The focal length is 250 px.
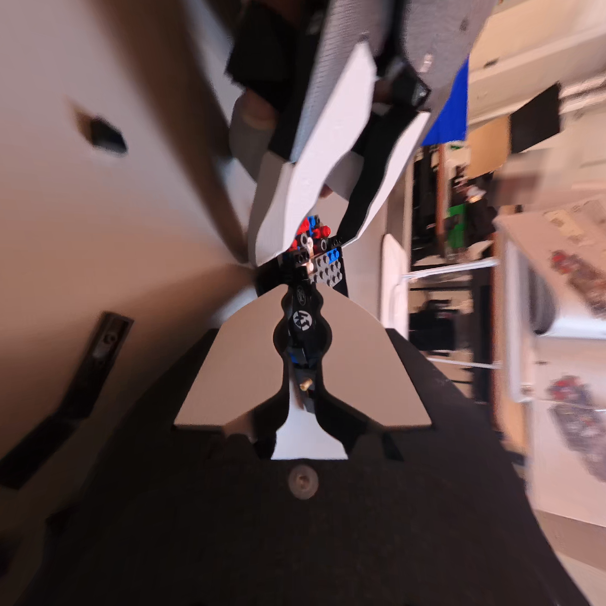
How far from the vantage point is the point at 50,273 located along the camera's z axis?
2.87 inches

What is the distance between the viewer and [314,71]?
7.5 centimetres

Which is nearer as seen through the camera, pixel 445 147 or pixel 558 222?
pixel 558 222

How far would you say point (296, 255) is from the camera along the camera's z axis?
0.141 m

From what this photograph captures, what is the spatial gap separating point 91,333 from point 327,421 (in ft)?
0.260

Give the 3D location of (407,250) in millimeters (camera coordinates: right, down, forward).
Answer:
(216, -107, 522)

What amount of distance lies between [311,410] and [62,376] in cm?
14.3

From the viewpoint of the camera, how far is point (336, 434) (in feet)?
0.243

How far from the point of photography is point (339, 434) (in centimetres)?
7.3

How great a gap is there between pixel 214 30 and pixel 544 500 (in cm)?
46.3

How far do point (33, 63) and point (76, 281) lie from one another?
0.059 m

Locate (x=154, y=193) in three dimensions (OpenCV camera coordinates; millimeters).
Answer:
(-57, -42, 97)

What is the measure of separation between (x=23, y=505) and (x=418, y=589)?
0.325 ft

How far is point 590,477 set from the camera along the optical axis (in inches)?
10.09

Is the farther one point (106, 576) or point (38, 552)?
point (38, 552)

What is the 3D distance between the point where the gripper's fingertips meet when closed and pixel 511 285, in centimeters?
29.9

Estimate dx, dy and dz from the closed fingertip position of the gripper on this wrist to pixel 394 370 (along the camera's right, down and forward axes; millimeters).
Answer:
(28, 29, -66)

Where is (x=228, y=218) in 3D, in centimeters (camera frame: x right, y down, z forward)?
(-3.8, -4.3, 12.8)

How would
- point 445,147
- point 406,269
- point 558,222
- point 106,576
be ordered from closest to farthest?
point 106,576 < point 558,222 < point 406,269 < point 445,147

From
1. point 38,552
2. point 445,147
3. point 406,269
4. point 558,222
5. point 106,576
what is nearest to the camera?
point 106,576

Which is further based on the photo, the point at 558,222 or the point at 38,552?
the point at 558,222

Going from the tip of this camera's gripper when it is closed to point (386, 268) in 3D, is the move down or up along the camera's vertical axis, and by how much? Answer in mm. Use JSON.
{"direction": "up", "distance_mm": 42}

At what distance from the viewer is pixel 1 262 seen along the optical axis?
0.214 feet

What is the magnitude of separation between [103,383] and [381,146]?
0.527 ft

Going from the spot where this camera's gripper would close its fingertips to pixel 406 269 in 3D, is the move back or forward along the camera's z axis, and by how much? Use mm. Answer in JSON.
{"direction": "forward", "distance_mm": 349}

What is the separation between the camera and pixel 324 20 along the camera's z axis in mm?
70

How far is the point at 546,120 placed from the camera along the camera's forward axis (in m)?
1.392
